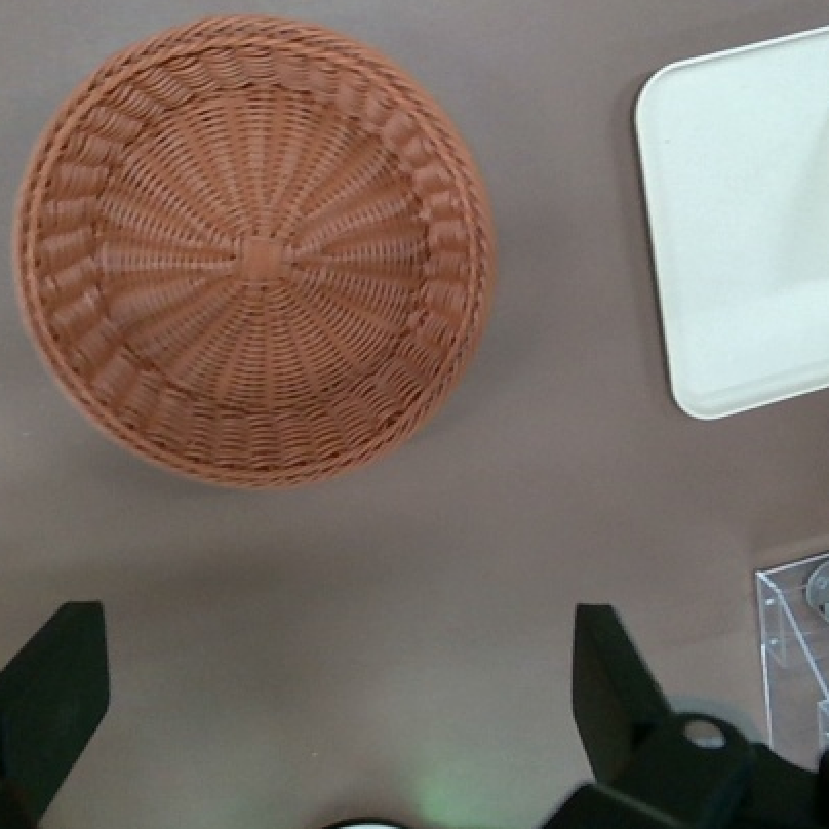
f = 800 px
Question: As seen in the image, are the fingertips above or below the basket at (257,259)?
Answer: Below.

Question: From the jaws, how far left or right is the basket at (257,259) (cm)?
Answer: 8.4 centimetres left.

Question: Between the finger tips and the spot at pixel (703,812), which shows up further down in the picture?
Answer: The spot at pixel (703,812).

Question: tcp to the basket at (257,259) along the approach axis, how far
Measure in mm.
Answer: Approximately 383 millimetres.

